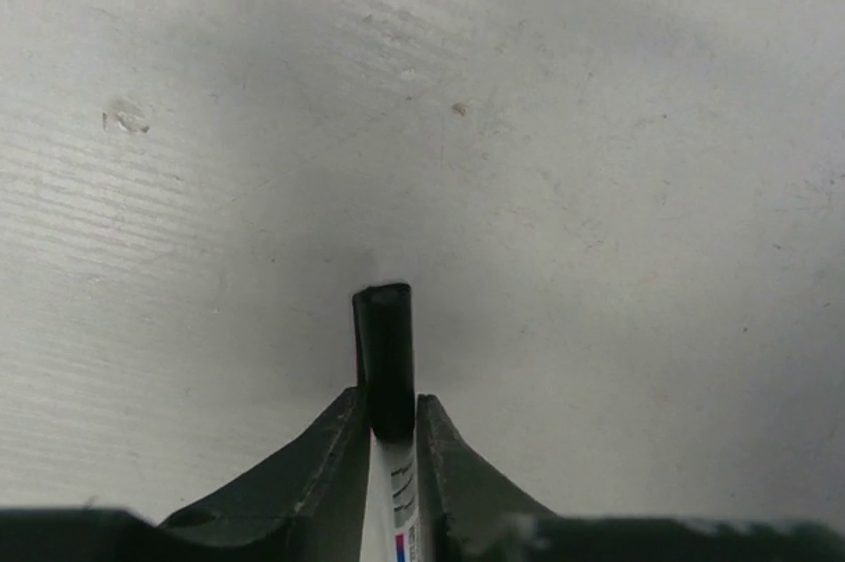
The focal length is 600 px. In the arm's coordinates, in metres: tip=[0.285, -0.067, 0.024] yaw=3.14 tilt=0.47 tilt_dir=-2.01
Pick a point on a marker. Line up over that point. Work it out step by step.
Marker: pixel (382, 313)
Where the gripper would land: (379, 370)
Offset right in the picture ≈ -0.002 m
Offset up in the picture ≈ 0.025 m
Picture right, in the arm's axes = (cos(yaw), sin(yaw)) = (cos(3.14), sin(3.14)) = (-1.000, 0.002)
Picture up, in the arm's axes = (-sin(yaw), cos(yaw)) = (-0.002, -1.000)
Move = offset right × picture right + offset up × picture up = -0.002 × (-1.000, 0.002) + 0.025 × (-0.002, -1.000) = (0.002, -0.025) m
New position = tip + move = (0.285, -0.067) + (0.002, -0.025) = (0.287, -0.092) m
Distance to move = √(0.002² + (-0.025)²) = 0.025 m
Lined up before the move (within 0.02 m)? 0.025 ≥ 0.02, so no
